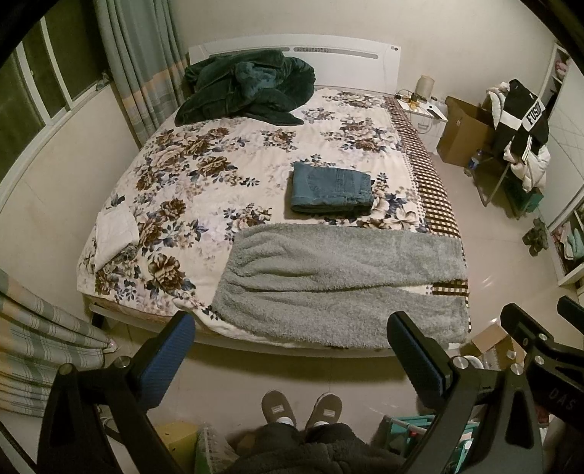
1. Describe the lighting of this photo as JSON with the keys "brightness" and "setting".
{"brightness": "moderately bright", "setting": "indoor"}
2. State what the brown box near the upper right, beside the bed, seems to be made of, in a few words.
Cardboard
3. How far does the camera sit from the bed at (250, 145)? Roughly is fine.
Around 1.2 m
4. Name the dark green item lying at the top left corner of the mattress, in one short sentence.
It is a crumpled piece of dark green fabric, perhaps a jacket or blanket.
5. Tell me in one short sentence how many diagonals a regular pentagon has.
A regular pentagon has five diagonals.
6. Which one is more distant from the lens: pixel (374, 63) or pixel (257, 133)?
Pixel (374, 63)
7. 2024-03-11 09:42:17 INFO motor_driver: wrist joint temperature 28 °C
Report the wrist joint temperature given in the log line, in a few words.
28 °C
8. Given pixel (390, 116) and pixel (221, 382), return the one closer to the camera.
Pixel (221, 382)
